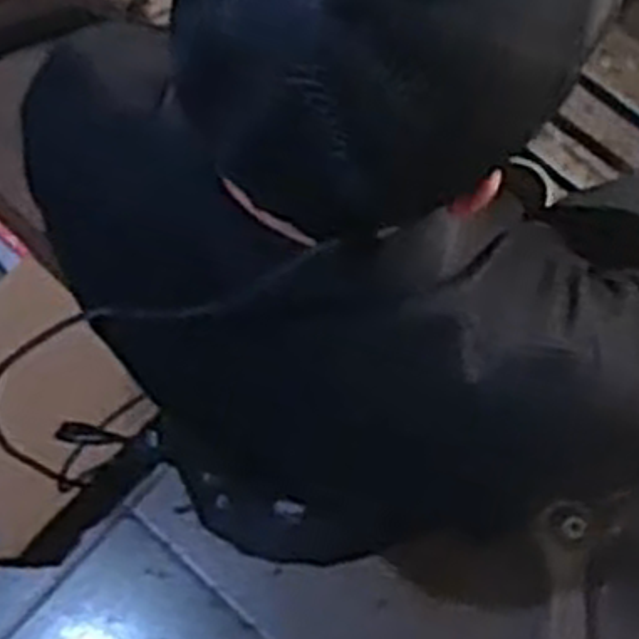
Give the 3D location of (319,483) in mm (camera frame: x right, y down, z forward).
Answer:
(1, 124, 1000)

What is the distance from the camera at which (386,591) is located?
134.0 cm

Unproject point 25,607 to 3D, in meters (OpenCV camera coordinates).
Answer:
(-0.294, 0.291, 1.370)

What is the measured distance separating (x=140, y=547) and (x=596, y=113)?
67.9 cm

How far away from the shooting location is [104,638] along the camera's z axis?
4.512ft

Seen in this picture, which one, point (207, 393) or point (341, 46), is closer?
point (341, 46)

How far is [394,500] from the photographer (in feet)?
3.309

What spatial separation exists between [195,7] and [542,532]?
86.3 centimetres

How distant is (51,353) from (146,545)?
0.361 metres

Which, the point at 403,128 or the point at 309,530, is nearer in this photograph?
the point at 403,128

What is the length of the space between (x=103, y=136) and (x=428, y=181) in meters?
0.279

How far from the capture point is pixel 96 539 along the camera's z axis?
1386 millimetres

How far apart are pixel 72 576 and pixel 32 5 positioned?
640mm

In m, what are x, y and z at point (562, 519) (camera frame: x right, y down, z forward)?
(0.244, 0.200, 1.295)

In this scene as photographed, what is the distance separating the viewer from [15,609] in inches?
53.91

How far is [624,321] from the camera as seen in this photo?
28.72 inches

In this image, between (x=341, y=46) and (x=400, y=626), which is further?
(x=400, y=626)

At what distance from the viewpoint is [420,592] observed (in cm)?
133.4

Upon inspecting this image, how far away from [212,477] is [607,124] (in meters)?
0.649

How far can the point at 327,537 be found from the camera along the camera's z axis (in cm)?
106.4

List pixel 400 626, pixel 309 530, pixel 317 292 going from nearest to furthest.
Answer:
pixel 317 292 → pixel 309 530 → pixel 400 626

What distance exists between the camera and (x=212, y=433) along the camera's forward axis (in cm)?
98.1

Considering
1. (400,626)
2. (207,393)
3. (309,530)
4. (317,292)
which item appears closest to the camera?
(317,292)
